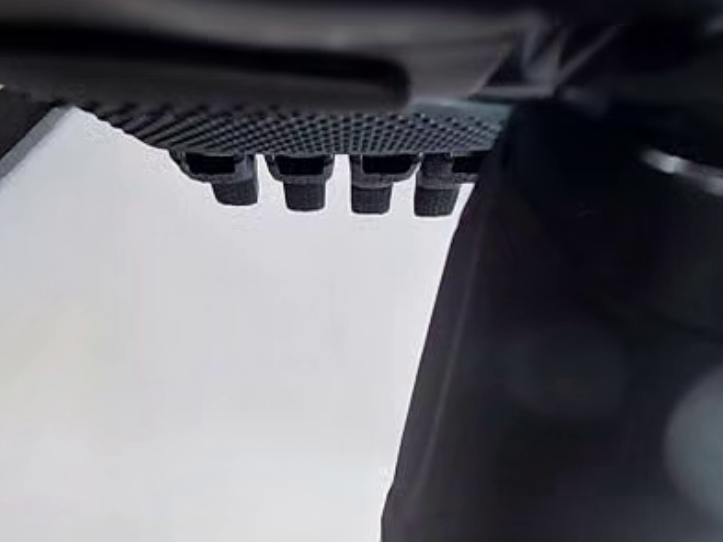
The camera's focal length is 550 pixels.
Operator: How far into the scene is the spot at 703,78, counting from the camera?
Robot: 50 millimetres
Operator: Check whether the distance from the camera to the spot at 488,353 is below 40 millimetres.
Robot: no
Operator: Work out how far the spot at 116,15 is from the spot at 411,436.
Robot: 56 millimetres
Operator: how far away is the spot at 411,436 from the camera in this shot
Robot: 69 millimetres
